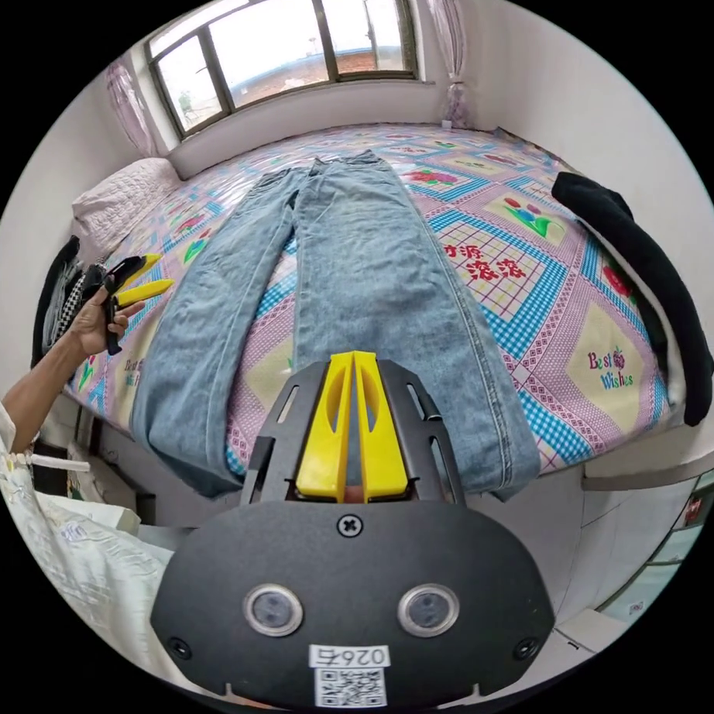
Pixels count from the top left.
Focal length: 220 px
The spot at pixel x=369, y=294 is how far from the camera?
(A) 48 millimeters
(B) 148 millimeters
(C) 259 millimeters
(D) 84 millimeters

C

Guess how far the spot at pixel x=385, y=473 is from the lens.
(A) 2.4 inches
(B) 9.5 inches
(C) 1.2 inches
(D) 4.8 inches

A

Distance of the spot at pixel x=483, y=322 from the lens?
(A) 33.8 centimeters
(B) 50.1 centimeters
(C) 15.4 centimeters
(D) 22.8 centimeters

D

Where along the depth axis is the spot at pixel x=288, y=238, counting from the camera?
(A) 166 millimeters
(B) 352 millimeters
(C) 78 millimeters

B

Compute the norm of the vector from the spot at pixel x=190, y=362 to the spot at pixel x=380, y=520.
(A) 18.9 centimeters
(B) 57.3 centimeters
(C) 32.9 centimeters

C

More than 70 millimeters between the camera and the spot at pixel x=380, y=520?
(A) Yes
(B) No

B

